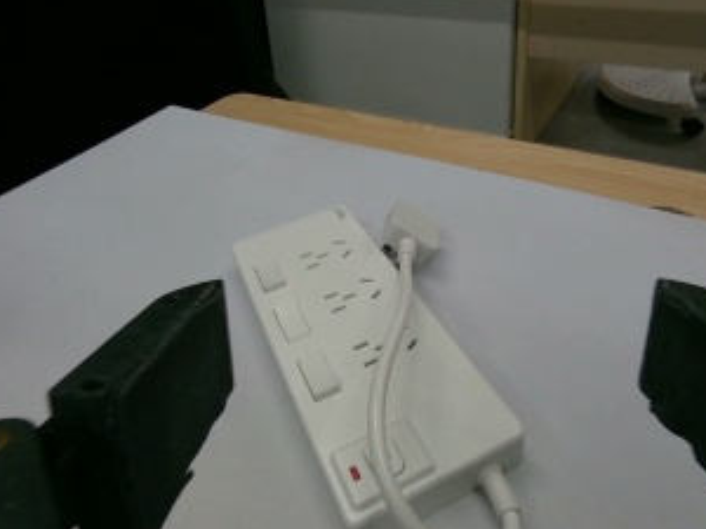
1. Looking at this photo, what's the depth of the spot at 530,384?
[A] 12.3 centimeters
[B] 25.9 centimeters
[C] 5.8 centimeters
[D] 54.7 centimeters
[B] 25.9 centimeters
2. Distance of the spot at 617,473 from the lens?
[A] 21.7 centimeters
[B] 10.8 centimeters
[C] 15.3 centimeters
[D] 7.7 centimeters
[A] 21.7 centimeters
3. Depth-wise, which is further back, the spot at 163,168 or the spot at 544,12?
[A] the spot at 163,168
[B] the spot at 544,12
[B] the spot at 544,12
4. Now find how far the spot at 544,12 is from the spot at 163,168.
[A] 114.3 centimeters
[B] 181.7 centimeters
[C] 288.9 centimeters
[A] 114.3 centimeters
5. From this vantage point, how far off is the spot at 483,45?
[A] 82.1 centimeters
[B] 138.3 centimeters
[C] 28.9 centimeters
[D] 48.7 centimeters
[B] 138.3 centimeters
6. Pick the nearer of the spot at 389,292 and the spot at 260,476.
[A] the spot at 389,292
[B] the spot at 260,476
[B] the spot at 260,476
